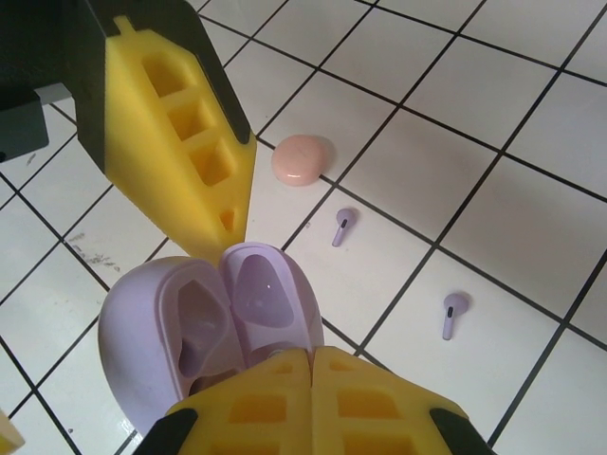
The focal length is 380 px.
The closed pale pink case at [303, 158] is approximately 5cm in width.
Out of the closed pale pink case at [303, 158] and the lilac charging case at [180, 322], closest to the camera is the lilac charging case.
